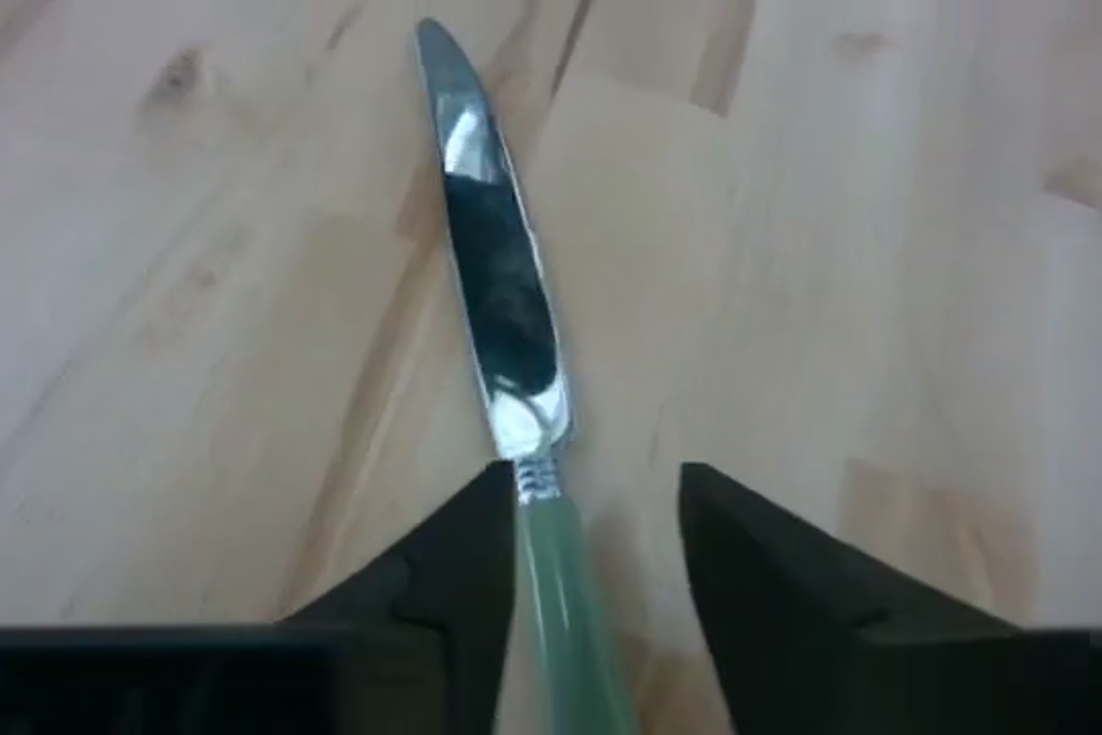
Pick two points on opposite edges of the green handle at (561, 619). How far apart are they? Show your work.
Physical size ≈ 1.2 cm
Edge pixels: (536, 625), (602, 612)
Size in the image = sqrt((602 - 536)^2 + (625 - 612)^2) = 67 px
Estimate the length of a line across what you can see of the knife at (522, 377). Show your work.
Physical size ≈ 1.7 cm
Edge pixels: (481, 386), (562, 369)
Size in the image = sqrt((562 - 481)^2 + (386 - 369)^2) = 83 px
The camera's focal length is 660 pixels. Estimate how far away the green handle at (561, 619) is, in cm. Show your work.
Distance from the camera = focal length * physical size / size in the image = 660 * 1.2 / 67 = 11.8 cm
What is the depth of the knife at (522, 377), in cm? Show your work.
Distance from the camera = focal length * physical size / size in the image = 660 * 1.7 / 83 = 13.5 cm
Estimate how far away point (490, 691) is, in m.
0.082
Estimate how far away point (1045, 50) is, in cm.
19.6
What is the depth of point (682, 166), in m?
0.163
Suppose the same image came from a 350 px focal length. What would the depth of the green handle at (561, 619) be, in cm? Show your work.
Distance from the camera = focal length * physical size / size in the image = 350 * 1.2 / 67 = 6.3 cm
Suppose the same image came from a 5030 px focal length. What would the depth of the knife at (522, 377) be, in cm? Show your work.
Distance from the camera = focal length * physical size / size in the image = 5030 * 1.7 / 83 = 103.0 cm
